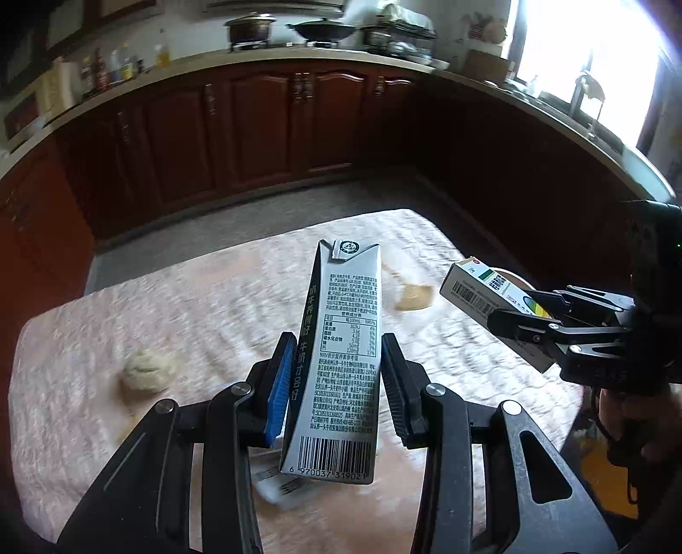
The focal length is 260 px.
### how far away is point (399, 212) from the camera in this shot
Approx. 472 mm

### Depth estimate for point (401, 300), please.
Approx. 334 mm

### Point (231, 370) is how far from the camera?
Approx. 255 mm

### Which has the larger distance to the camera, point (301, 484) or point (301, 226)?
Point (301, 226)

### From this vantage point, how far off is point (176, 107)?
Approx. 768 mm

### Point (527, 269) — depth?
Approx. 1121 mm

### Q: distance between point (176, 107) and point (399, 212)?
Approx. 1031 mm

